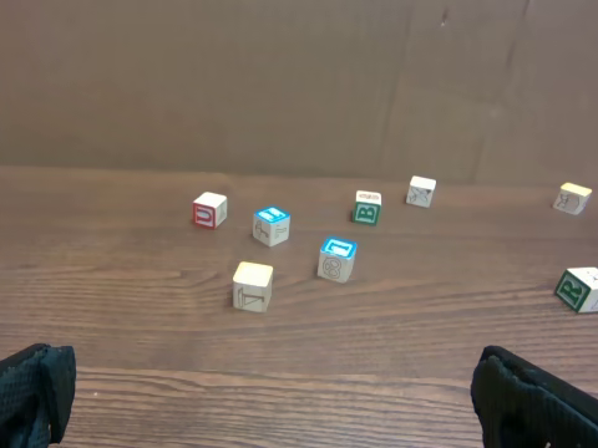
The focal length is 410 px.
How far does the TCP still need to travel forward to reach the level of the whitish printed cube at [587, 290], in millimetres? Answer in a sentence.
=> Looking down the gripper's axis, the fingertips are behind the whitish printed cube at [587, 290] by 225 millimetres.
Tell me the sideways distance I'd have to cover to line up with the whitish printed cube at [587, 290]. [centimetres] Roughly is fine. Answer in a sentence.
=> The arm's lateral step to align the jaws with the whitish printed cube at [587, 290] is 29 centimetres right.
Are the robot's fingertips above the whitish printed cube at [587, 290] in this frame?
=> No.
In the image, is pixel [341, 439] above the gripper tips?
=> No.
